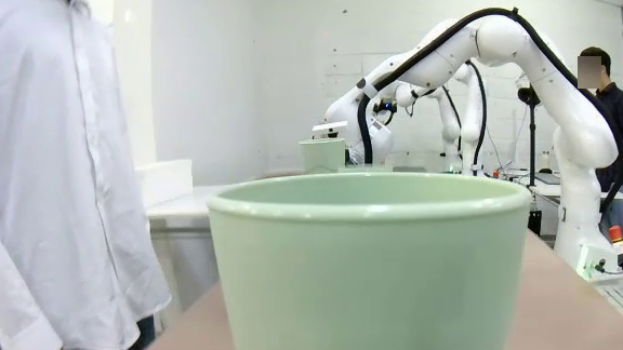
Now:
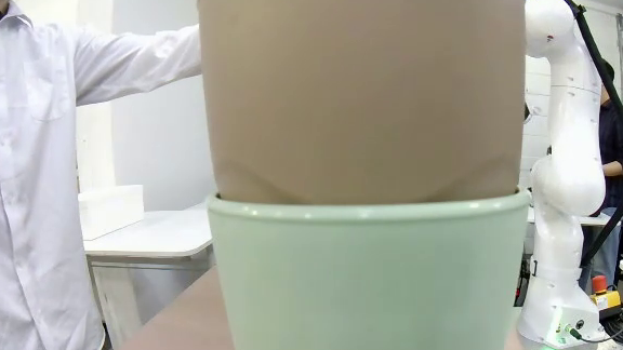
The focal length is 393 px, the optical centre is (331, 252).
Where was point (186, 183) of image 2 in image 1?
[218, 165]
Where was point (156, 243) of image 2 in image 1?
hidden
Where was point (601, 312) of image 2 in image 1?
[619, 256]
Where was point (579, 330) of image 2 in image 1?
[602, 266]
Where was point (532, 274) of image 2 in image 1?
[561, 220]
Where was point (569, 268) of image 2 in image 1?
[591, 213]
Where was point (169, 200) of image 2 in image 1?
[203, 181]
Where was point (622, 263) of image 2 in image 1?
out of view
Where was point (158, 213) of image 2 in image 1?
[203, 188]
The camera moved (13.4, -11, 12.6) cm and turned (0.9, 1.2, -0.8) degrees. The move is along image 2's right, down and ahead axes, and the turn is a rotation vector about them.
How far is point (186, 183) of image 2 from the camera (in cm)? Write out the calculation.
Match in image 1: (218, 165)
Lens distortion: too large to triangulate
Depth ≈ 248.0 cm
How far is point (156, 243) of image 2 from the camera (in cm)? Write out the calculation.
Match in image 1: hidden, so can't triangulate
Depth ≈ 113.2 cm
